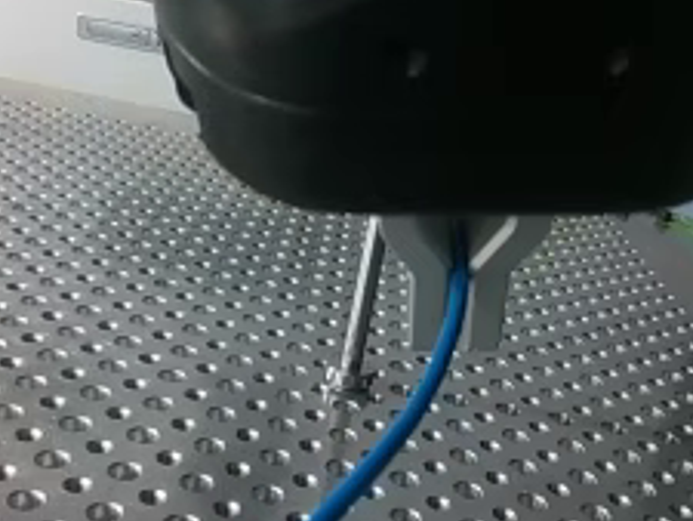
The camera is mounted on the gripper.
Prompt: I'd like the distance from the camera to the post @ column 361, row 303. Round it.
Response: Around 33 cm.

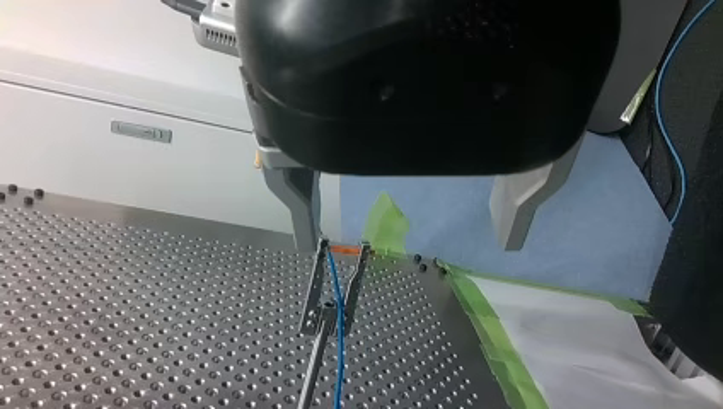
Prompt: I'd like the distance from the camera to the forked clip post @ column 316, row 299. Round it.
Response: Around 31 cm.

